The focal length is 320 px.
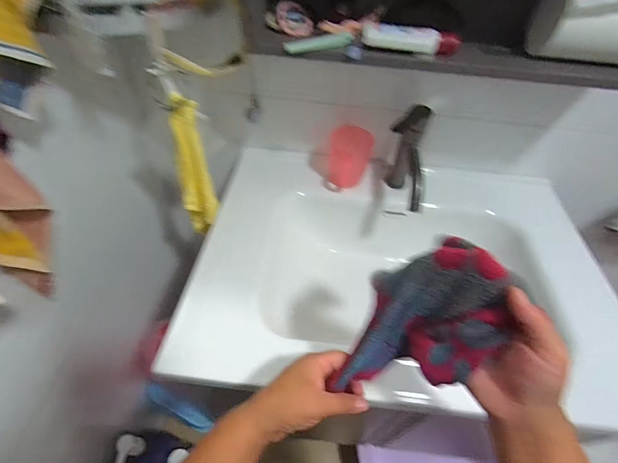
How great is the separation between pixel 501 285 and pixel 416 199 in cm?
31.5

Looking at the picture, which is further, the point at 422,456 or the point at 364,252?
the point at 422,456

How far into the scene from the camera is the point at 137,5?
0.412 meters

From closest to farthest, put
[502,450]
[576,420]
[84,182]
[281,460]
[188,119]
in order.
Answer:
1. [502,450]
2. [188,119]
3. [84,182]
4. [576,420]
5. [281,460]

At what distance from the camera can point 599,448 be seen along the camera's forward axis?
1.183 metres

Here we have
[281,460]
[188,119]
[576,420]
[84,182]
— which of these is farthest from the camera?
[281,460]

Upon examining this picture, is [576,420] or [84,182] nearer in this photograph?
[84,182]

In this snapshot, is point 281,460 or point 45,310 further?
point 281,460

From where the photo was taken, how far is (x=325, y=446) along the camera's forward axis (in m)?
1.064

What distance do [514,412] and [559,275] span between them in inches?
20.02

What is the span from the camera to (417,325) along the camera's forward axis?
31.7cm

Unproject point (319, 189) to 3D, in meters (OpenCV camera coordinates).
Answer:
(0.024, -0.091, 0.689)

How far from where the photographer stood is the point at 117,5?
1.307 feet

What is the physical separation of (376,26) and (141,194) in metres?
0.621

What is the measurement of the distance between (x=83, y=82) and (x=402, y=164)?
59.5cm

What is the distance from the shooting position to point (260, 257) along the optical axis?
60.0cm

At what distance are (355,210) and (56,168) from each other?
0.543m

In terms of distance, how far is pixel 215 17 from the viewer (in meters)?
0.480

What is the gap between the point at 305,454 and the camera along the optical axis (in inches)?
41.39

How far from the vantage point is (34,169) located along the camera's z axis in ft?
1.543

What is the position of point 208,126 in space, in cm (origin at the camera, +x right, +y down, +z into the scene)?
(-17.3, -18.2, 55.1)

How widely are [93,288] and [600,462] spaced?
175.5 cm

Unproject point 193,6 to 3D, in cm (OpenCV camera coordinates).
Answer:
(-16.3, -32.0, 45.4)
